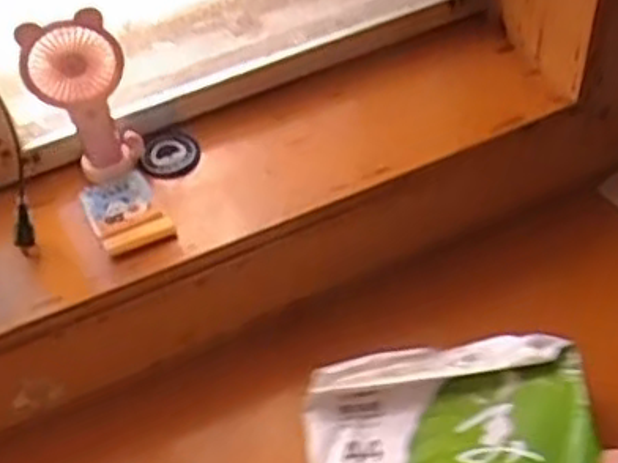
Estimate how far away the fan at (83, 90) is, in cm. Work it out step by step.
Edges: (59, 20), (99, 184)
Real size ≈ 14.8 cm
Apparent size = √((99 - 59)² + (184 - 20)²) = 169 px
Focal length ≈ 880 px
Depth = focal length × real size / apparent size = 880 × 14.8 / 169 = 77.1 cm
